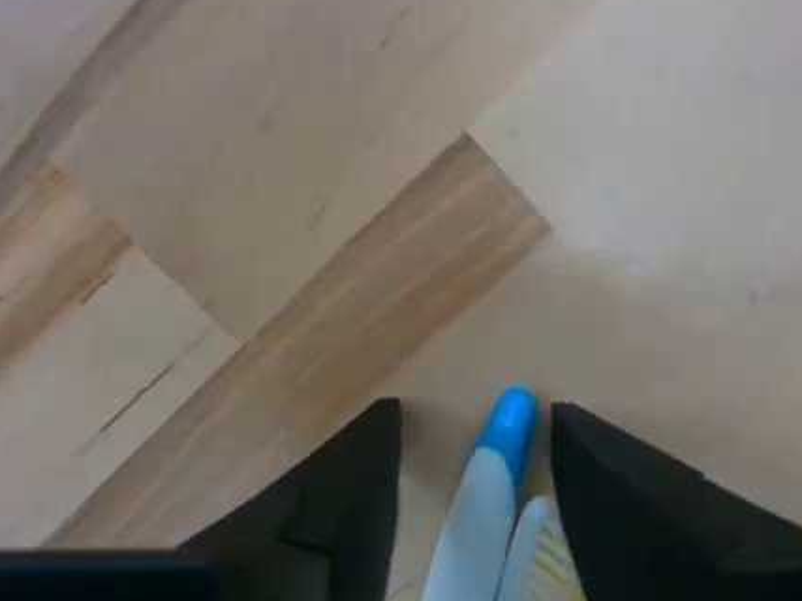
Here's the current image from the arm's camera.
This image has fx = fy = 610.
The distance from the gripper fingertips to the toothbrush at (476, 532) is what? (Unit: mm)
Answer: 21mm
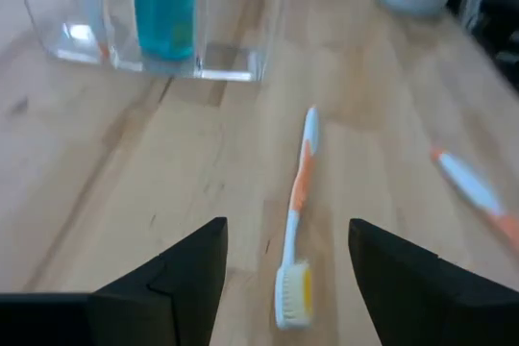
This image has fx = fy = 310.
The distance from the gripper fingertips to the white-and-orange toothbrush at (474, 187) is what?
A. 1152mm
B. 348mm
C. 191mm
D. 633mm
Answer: C. 191mm
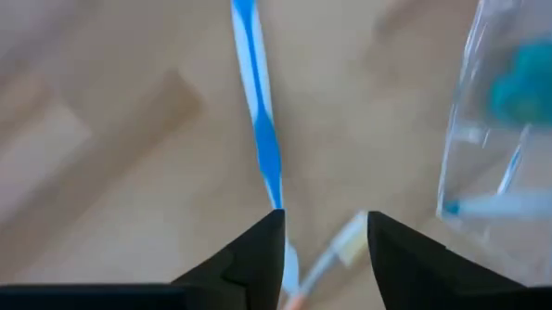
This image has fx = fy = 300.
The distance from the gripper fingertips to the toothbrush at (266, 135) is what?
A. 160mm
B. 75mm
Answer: B. 75mm
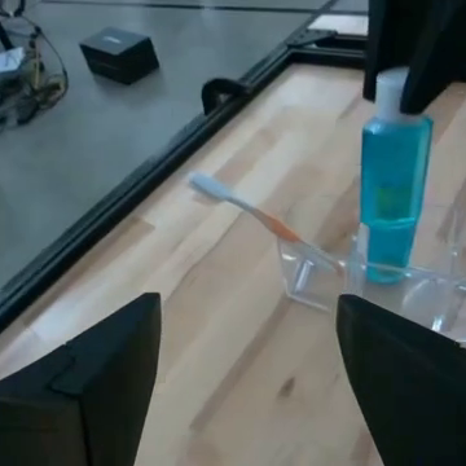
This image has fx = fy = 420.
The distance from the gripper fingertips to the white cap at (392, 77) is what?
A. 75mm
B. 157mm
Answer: B. 157mm
